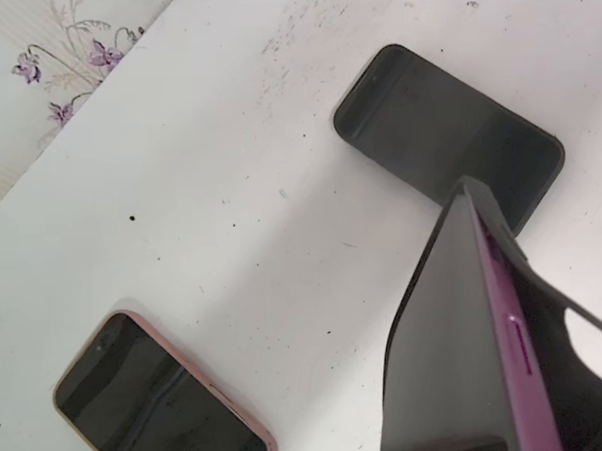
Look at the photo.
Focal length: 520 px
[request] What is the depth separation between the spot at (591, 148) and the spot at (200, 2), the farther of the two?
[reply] 17.3 centimetres
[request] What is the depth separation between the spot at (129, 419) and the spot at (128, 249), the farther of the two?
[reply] 5.9 centimetres
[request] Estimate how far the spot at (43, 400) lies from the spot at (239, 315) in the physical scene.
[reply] 14.6 centimetres
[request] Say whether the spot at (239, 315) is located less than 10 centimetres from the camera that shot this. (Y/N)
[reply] N
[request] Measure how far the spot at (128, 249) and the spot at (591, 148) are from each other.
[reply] 32.8 centimetres
